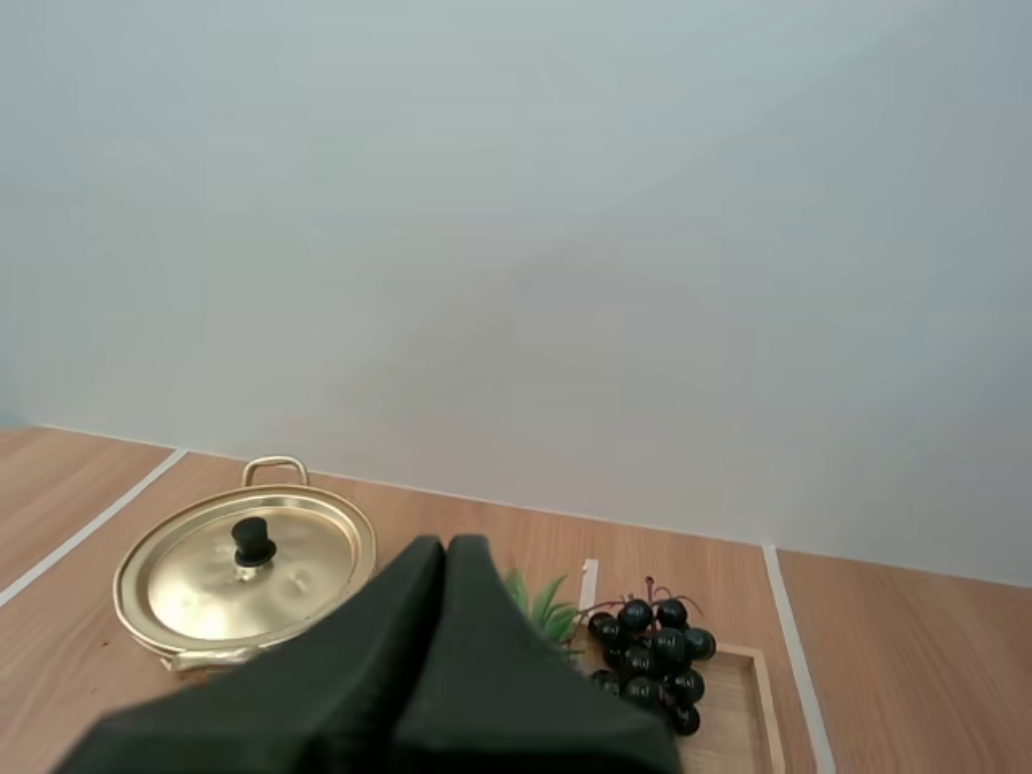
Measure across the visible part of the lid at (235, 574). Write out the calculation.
True size ≈ 16.6 cm
Opposite edges: (141, 640), (344, 500)
Size in the image = √((344 − 141)² + (640 − 500)²) = 247 px
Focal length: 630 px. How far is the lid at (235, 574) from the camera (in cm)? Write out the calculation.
Distance from the camera = focal length × true size / size in the image = 630 × 16.6 / 247 = 42.3 cm
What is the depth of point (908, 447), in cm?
52.9
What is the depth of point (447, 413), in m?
0.60
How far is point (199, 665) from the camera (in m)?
0.34
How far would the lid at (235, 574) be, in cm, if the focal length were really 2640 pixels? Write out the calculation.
Distance from the camera = focal length × true size / size in the image = 2640 × 16.6 / 247 = 177.4 cm
